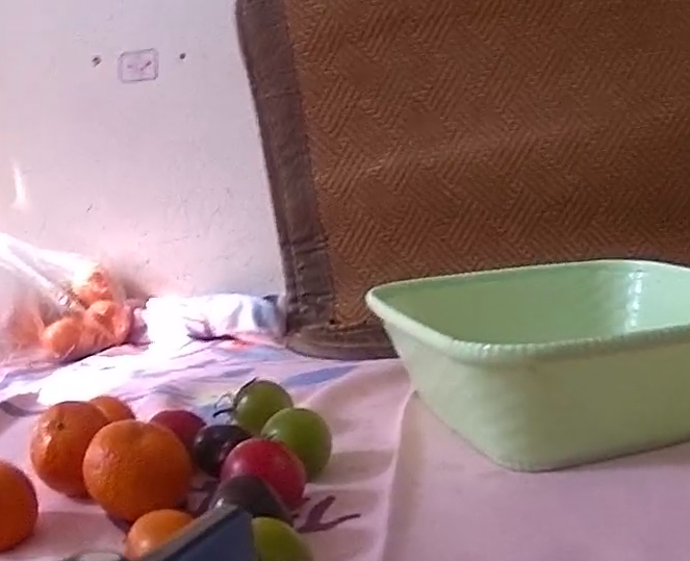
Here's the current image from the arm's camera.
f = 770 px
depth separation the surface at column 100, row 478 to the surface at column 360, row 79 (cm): 27.8
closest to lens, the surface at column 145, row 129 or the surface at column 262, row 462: surface at column 262, row 462
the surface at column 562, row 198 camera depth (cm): 52.2
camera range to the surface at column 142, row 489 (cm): 26.5
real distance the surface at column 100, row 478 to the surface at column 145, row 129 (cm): 38.5
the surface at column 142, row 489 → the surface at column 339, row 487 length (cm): 7.4
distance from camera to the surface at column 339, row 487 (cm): 28.6
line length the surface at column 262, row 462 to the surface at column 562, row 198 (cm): 33.8
